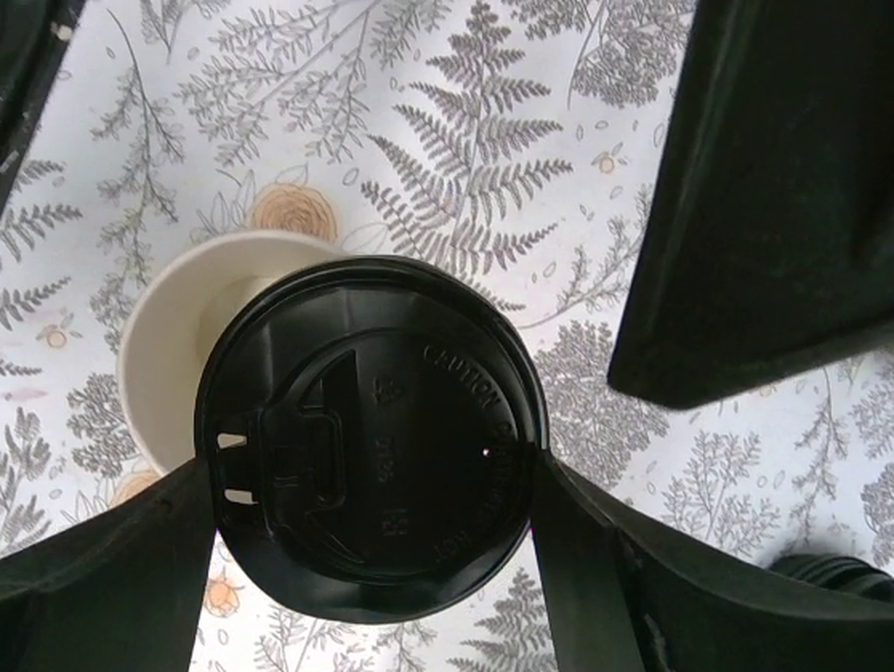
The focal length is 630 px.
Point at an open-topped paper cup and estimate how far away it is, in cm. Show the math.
Pixel: (191, 302)
Endpoints: (129, 425), (274, 231)
Apparent size = √((274 - 129)² + (425 - 231)²) = 242 px
Real size ≈ 7.1 cm
Distance = focal length × real size / apparent size = 630 × 7.1 / 242 = 18.5 cm
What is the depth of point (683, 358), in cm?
8.9
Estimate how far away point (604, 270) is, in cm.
32.3
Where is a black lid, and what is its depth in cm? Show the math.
Pixel: (375, 392)
Endpoints: (325, 265), (424, 614)
Apparent size = √((424 - 325)² + (614 - 265)²) = 363 px
Real size ≈ 8.5 cm
Distance = focal length × real size / apparent size = 630 × 8.5 / 363 = 14.8 cm
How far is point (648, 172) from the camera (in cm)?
31.8
